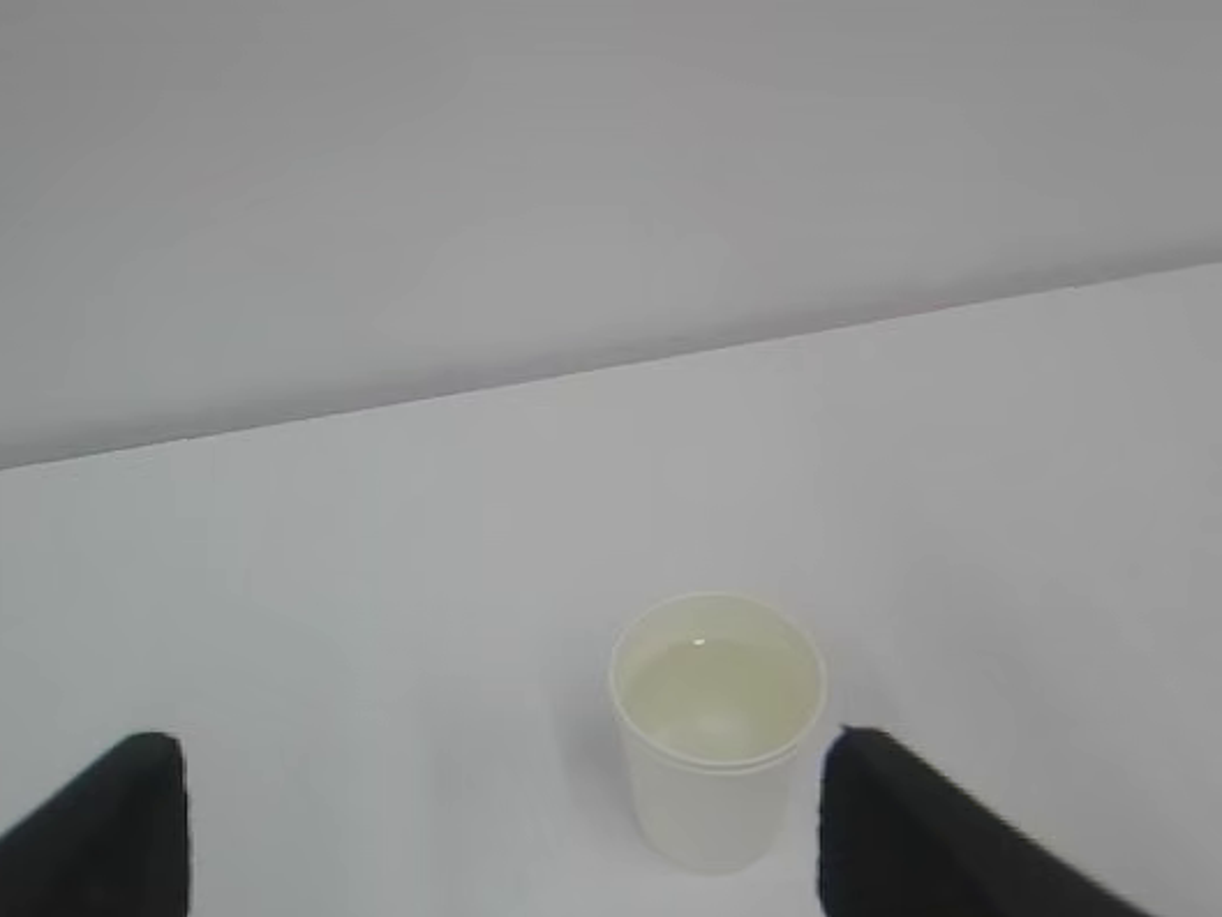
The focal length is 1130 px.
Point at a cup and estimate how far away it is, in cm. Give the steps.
Location: (717, 675)
Edge pixels: (656, 849), (747, 599)
Apparent span = √((747 - 656)² + (849 - 599)²) = 266 px
Real span ≈ 10.0 cm
Depth = focal length × real span / apparent span = 1130 × 10.0 / 266 = 42.5 cm
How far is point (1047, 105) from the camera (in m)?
0.602
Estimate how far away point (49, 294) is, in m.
0.589
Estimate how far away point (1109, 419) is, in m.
0.583
